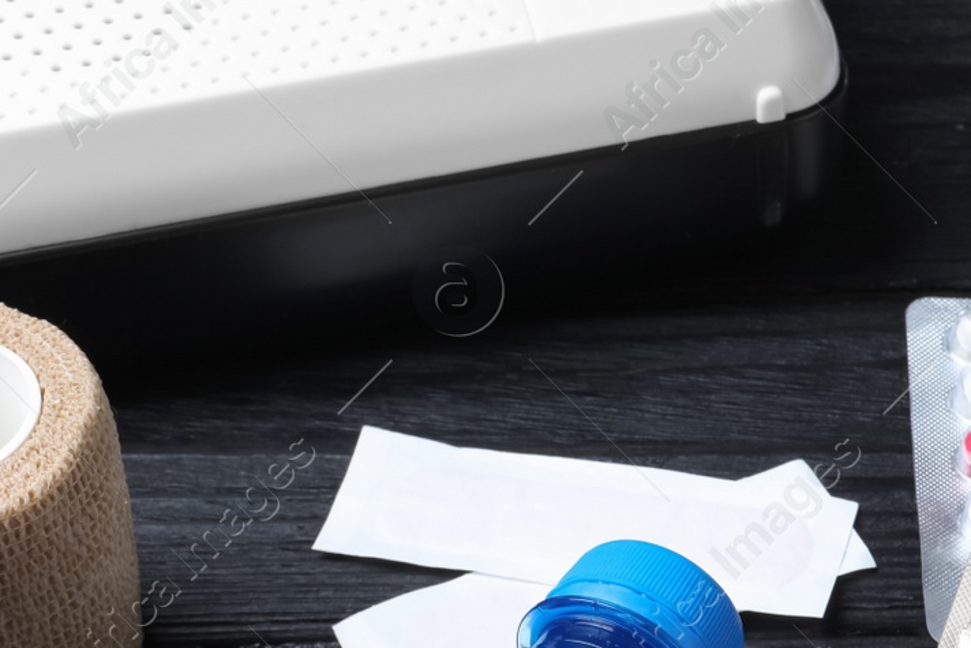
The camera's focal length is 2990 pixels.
As the crow flies, the blue water bottle cap at pixel x=658, y=618 to the white paper strip at pixel x=585, y=512 is 3 inches.
Based on the photo, the length of the white paper strip at pixel x=585, y=512 is estimated at 4 inches.
The camera sees the white paper strip at pixel x=585, y=512 at a depth of 21 inches.
